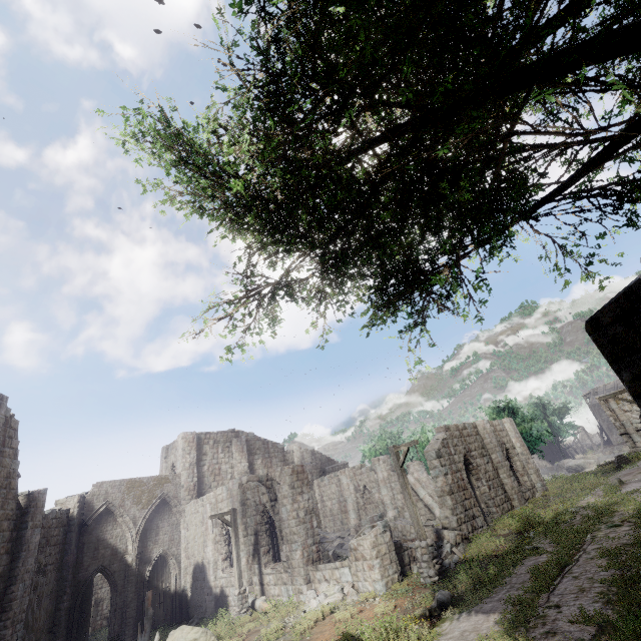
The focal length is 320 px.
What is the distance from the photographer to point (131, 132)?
16.5 ft

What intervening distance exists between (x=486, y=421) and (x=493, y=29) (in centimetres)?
2662

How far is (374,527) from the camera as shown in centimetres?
1383

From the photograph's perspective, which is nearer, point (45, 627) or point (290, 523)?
point (290, 523)

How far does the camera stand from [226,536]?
22.0 m

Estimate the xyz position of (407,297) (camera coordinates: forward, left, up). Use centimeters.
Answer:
(476, -129, 33)

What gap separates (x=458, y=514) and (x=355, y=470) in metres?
16.0

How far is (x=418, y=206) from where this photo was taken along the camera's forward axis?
149 inches

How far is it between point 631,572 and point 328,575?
10.9m

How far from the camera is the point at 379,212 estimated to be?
372 centimetres

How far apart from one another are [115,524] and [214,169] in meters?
28.7

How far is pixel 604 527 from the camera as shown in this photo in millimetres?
12180

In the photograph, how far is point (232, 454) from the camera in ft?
104

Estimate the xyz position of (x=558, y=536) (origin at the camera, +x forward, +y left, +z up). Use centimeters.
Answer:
(1223, -907, -823)

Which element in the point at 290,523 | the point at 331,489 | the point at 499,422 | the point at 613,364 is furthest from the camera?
the point at 331,489

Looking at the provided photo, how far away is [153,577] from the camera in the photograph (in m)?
23.3

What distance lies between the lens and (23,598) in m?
16.0

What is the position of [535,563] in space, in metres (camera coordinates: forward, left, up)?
(10.44, -7.00, -7.91)

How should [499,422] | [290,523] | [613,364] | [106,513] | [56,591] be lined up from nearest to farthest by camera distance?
[613,364] → [290,523] → [56,591] → [106,513] → [499,422]

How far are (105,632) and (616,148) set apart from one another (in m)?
44.2

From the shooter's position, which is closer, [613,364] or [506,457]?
[613,364]

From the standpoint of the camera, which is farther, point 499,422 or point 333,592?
point 499,422

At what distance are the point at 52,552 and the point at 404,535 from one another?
68.0 feet
